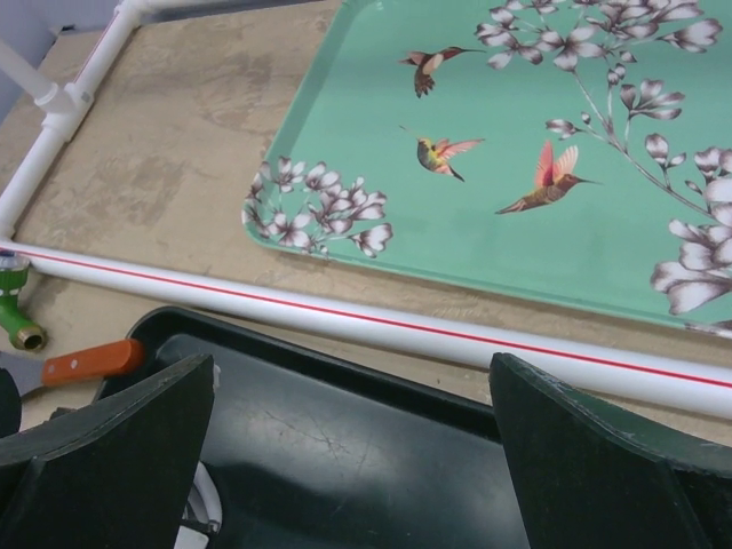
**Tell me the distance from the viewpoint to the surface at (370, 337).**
roughly 327 mm

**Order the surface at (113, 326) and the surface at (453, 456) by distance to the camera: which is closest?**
the surface at (453, 456)

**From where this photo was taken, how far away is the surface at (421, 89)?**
roughly 428 mm

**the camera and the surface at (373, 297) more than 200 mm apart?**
yes

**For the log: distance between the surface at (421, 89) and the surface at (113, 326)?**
roughly 344 mm

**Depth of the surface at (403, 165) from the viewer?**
roughly 400 mm

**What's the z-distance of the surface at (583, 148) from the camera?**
roughly 351 mm

